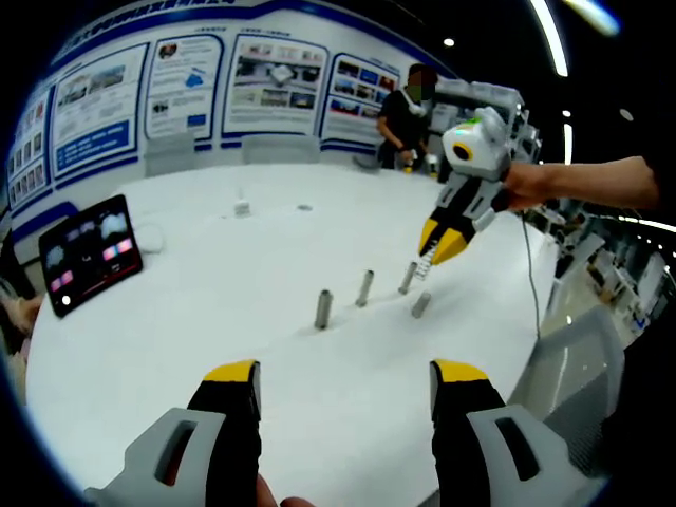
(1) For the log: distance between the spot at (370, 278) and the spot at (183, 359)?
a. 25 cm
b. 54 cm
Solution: a
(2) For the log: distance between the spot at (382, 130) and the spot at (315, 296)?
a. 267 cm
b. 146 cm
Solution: b
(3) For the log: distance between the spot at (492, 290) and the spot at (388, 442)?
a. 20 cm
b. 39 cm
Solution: b
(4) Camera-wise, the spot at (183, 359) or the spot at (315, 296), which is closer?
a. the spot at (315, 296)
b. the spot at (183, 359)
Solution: b
